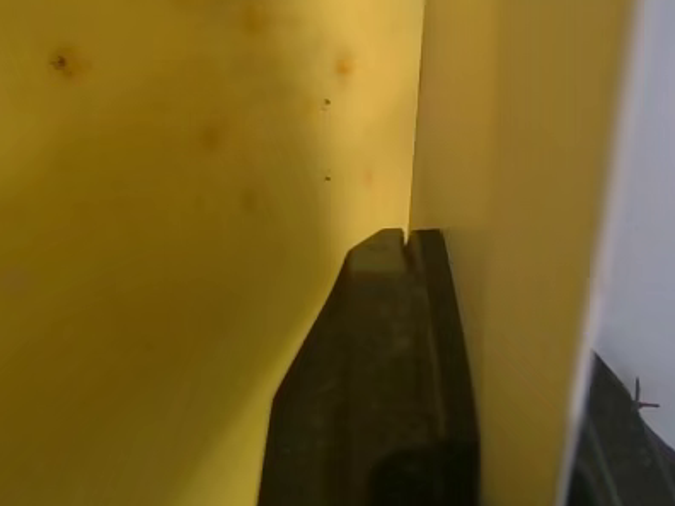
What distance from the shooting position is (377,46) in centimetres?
14.7

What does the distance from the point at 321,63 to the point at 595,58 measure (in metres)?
0.086

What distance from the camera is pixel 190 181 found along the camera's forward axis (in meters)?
0.091

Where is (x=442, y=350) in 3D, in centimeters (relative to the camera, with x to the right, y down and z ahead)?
(1.0, 0.9, 6.5)

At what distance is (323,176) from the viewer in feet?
0.412

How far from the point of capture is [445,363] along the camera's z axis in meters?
0.064

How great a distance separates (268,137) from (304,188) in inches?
0.55

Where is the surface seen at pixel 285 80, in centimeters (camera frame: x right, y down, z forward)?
(-0.9, -2.9, 11.3)

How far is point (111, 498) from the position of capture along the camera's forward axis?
80 mm

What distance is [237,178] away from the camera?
0.330 ft

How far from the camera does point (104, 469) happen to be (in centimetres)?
7.9

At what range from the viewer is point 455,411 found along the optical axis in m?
0.061

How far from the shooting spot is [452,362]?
2.52 inches

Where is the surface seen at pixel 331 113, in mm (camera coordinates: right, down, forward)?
(-1, -27, 128)
